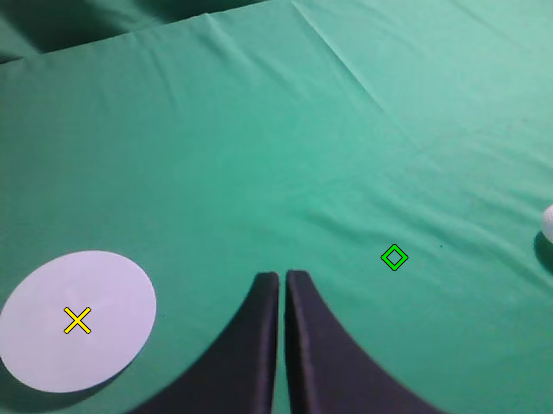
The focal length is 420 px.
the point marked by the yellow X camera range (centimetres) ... 34.5
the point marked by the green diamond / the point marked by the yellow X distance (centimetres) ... 27.1
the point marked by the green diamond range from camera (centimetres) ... 38.0
